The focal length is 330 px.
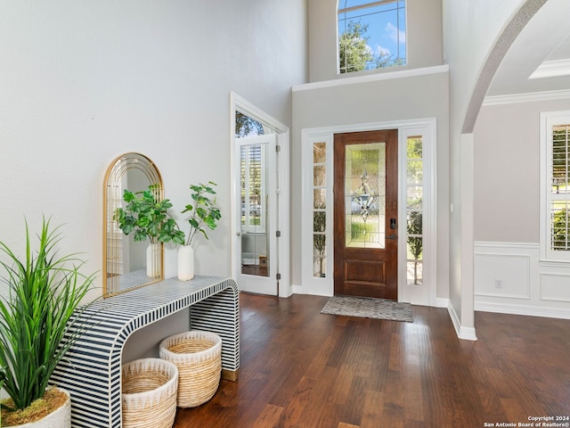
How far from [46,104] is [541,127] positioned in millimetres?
4675

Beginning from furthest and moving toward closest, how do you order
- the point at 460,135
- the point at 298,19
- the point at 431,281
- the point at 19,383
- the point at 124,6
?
the point at 298,19 > the point at 431,281 > the point at 460,135 > the point at 124,6 > the point at 19,383

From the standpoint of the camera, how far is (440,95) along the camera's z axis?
4062 mm

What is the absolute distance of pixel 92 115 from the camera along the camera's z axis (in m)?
1.77

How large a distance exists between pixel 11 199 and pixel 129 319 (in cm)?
73

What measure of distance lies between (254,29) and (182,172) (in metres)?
2.05

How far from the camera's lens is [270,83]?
3.95m

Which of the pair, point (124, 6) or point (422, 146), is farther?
point (422, 146)

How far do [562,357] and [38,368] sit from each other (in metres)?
3.60

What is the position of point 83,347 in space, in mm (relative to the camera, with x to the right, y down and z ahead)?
(-872, 575, 1406)

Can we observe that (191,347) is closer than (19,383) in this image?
No

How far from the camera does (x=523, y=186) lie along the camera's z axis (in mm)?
3818

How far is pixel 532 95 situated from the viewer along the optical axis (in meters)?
3.76

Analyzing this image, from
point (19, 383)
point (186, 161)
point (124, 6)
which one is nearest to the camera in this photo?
point (19, 383)

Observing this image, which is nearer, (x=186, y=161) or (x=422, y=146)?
(x=186, y=161)

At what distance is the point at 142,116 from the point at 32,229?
953mm

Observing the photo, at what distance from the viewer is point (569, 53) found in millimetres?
3053

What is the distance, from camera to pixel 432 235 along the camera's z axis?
4086 millimetres

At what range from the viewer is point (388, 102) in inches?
169

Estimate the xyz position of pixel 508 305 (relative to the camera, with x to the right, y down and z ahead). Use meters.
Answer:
(2.67, 1.09, 3.87)

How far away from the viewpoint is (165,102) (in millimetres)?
2273

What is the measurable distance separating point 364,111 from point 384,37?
5.53 feet

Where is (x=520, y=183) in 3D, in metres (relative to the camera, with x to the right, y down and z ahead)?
(2.77, -0.36, 3.83)
